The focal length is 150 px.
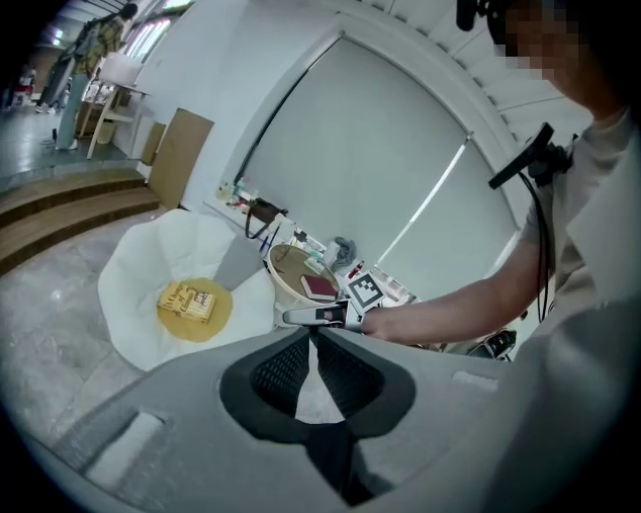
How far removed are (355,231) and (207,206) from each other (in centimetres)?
149.9

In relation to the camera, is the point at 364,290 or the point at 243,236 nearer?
the point at 364,290

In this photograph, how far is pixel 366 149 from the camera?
1234 mm

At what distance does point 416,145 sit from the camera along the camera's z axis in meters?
1.16

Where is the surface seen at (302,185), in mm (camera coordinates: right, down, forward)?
(-172, -691, 1399)

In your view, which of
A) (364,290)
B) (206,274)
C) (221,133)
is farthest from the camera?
(221,133)

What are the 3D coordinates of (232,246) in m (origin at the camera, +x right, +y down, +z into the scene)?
(-0.560, -0.064, 0.887)

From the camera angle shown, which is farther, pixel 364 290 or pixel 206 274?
pixel 206 274

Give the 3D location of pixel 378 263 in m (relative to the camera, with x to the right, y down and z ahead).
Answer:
(0.646, 0.080, 1.633)

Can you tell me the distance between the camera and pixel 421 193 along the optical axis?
1.33m

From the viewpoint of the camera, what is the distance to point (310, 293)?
0.84 m

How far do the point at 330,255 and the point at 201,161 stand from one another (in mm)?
1574

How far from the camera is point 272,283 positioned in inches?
36.56

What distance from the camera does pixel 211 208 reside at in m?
1.26

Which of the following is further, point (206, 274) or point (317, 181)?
point (317, 181)

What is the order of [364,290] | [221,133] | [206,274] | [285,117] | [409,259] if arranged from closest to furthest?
[364,290] < [206,274] < [221,133] < [285,117] < [409,259]

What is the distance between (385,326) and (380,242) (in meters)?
1.42

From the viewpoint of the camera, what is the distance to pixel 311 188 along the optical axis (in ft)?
4.61

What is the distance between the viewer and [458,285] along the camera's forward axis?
1.68 metres

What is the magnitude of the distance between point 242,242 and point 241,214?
527 millimetres

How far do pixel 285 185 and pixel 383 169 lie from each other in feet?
3.18

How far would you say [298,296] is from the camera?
83.3cm

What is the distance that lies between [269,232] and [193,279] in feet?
2.52
